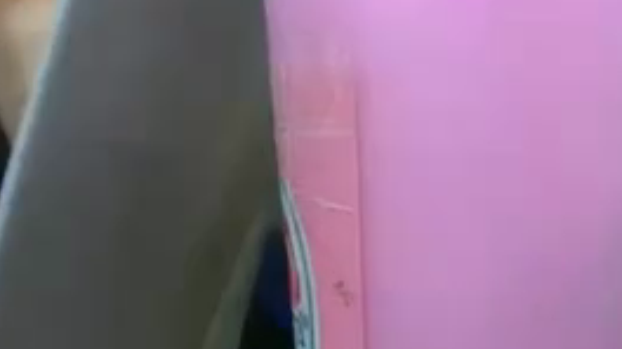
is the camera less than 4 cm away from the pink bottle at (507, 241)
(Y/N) N.
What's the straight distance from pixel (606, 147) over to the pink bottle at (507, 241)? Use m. Approximately 0.011 m.
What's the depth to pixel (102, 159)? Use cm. It's about 10.8 cm away.
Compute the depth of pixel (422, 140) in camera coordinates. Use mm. It's roughly 61 mm from the lens.
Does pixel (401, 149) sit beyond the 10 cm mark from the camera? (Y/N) N.
